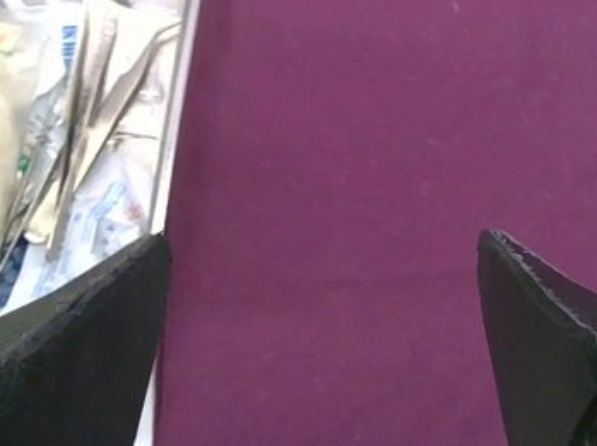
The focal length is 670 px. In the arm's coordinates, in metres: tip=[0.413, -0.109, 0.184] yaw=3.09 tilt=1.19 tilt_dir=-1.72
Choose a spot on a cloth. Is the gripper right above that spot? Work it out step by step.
Cloth: pixel (568, 24)
Where the gripper would land: (253, 308)
Offset right in the image ≈ 0.177 m
Offset up in the image ≈ 0.166 m
Image right, in the arm's axes = (cos(yaw), sin(yaw)) = (cos(3.09), sin(3.09)) = (-0.999, 0.052)
Image up, in the arm's axes = (-sin(yaw), cos(yaw)) = (-0.052, -0.999)
Move = offset right × image right + offset up × image up = 0.177 × (-0.999, 0.052) + 0.166 × (-0.052, -0.999) = (-0.185, -0.157) m
Goal = tip + move = (0.413, -0.109) + (-0.185, -0.157) = (0.228, -0.266) m
Distance to move = √((-0.185)² + (-0.157)²) = 0.243 m
Lined up (within 0.02 m)? 0.243 ≥ 0.02, so no
